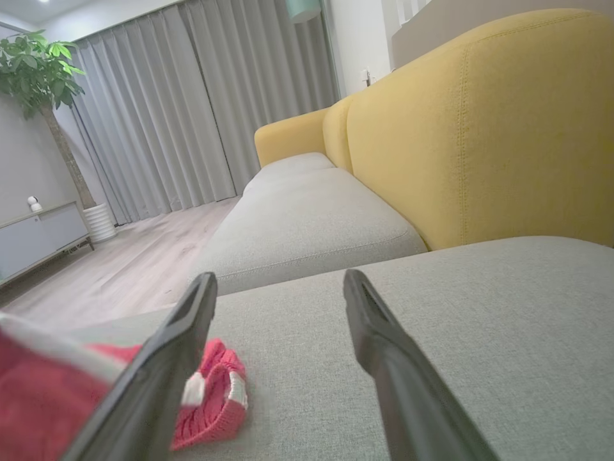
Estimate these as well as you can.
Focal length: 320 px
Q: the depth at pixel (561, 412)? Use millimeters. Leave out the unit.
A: 210
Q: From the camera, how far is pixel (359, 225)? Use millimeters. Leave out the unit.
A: 729
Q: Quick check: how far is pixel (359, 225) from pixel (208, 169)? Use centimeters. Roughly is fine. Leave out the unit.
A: 346
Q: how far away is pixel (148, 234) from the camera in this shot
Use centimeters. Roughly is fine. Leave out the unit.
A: 301
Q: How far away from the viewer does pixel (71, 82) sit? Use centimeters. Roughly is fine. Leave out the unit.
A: 286
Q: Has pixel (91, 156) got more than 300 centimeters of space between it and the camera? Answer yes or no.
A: Yes
